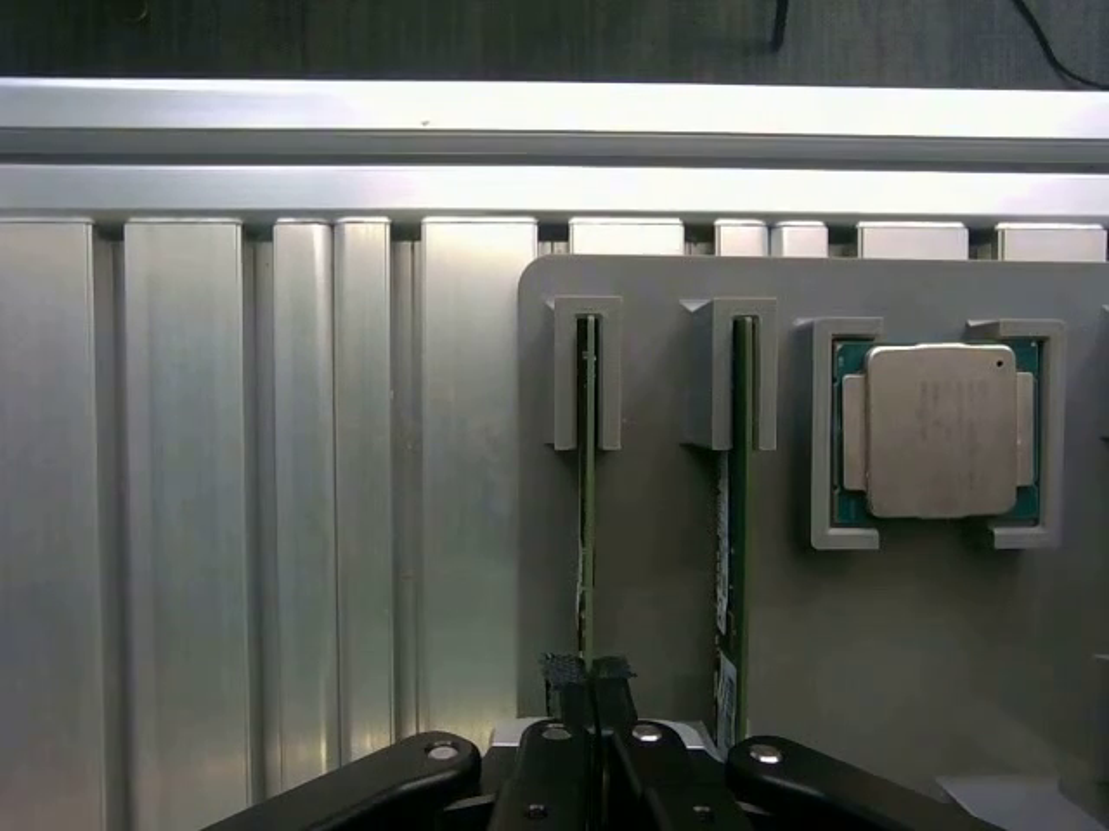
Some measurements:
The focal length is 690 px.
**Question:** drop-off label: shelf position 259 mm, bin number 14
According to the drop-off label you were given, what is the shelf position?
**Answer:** 259 mm

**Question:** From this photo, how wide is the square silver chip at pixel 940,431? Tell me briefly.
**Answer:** Maybe 0.039 m.

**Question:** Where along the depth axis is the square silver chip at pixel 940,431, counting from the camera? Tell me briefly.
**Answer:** Depth: 0.167 m.

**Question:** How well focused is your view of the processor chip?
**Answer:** Slightly soft, but clear enough

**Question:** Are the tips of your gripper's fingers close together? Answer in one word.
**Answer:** Yes

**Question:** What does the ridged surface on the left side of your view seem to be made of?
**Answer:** It seems to be made of bare metal, probably aluminium.

